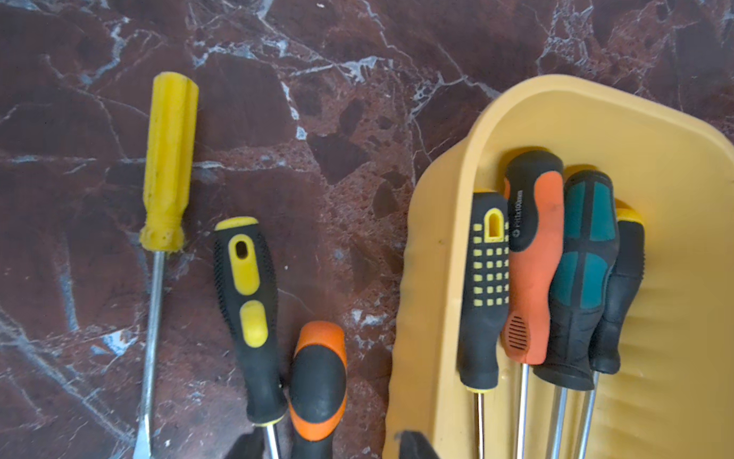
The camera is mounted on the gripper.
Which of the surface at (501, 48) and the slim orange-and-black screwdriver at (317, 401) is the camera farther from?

The surface at (501, 48)

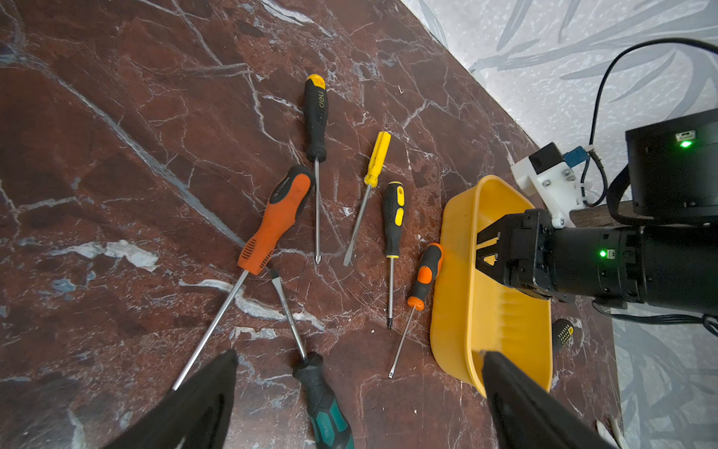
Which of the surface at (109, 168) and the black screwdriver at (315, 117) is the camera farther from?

The black screwdriver at (315, 117)

